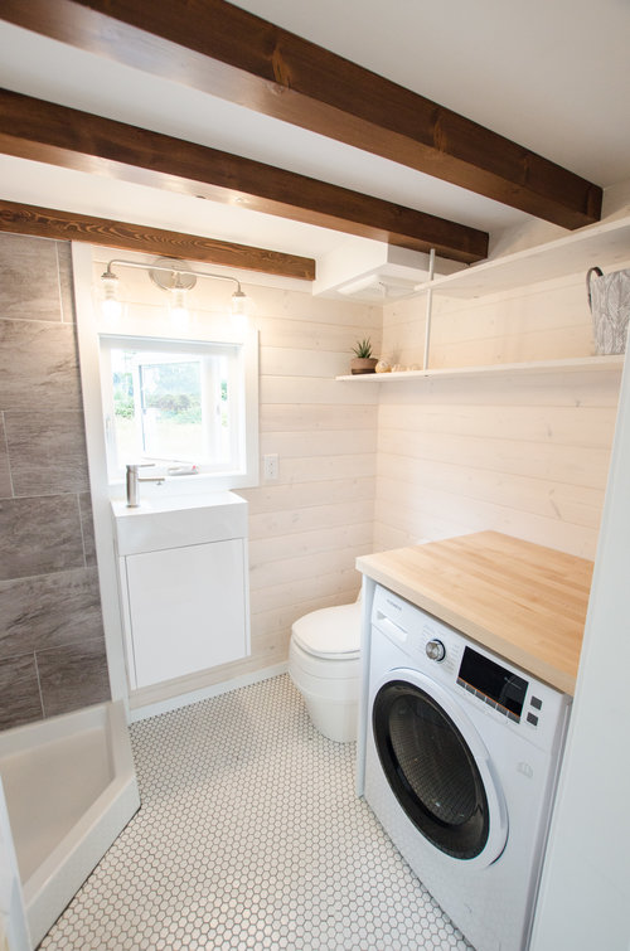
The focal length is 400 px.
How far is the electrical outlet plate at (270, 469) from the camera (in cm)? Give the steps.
Edges: (270, 454), (270, 481)
True span ≈ 14.2 cm
Apparent span = 481 - 454 = 27 px
Distance = focal length × true span / apparent span = 400 × 14.2 / 27 = 210.4 cm
